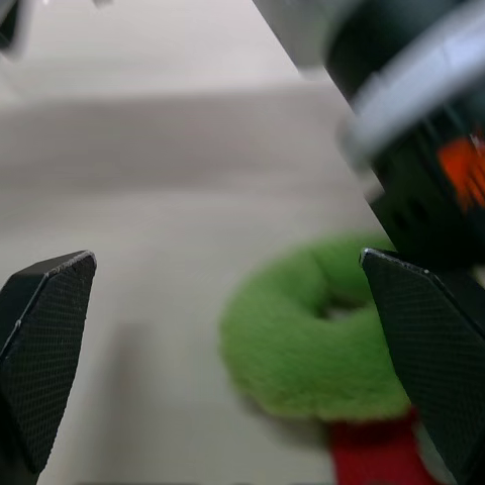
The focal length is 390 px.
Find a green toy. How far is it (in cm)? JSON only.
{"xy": [304, 361], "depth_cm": 9.1}
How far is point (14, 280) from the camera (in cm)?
7.3
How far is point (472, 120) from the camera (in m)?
0.074
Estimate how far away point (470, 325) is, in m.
0.062
